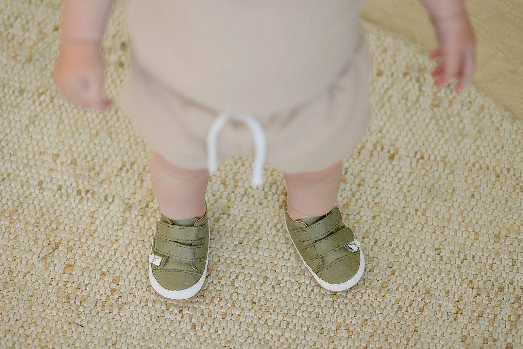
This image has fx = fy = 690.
[request] Give me the direct distance from the olive green sneaker located at <179, 257> to the shoe toe cap located at <176, 279>.
[reply] 2.6 cm.
[request] Quick check: how far is the surface at <251, 100> from the beige shorts located at <283, 128>?
[reply] 4.2 cm.
[request] From the camera, how far is the olive green sneaker located at <179, 257>?
[reply] 83.7 cm.
[request] Depth reading at the shoe toe cap located at <176, 279>?
[reply] 83.3 cm.
